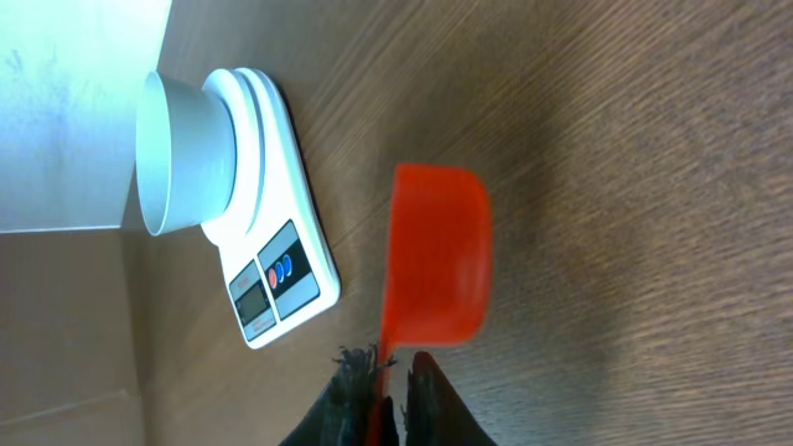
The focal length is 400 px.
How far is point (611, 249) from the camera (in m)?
0.139
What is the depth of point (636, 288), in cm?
13.3
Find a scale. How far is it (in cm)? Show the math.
Position in the image: (263, 231)
Endpoints: (192, 87), (269, 341)
Size in the image = √((269 − 192)² + (341 − 87)²) = 265 px
Physical size ≈ 20.0 cm
Depth = focal length × physical size / size in the image = 400 × 20.0 / 265 = 30.2 cm
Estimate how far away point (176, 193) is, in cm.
26.4
